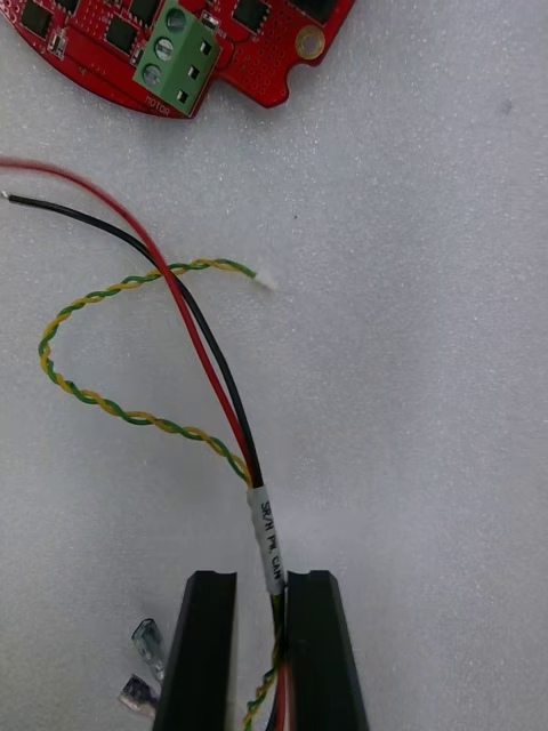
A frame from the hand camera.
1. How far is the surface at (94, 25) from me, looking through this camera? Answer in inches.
3.7 in
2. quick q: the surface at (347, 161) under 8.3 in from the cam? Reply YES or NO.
YES
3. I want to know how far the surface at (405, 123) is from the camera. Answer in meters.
0.100 m
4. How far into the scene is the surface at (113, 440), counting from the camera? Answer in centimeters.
12.0 cm
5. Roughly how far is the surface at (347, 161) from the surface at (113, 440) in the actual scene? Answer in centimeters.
9.1 cm
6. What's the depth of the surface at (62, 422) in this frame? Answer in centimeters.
12.0 cm
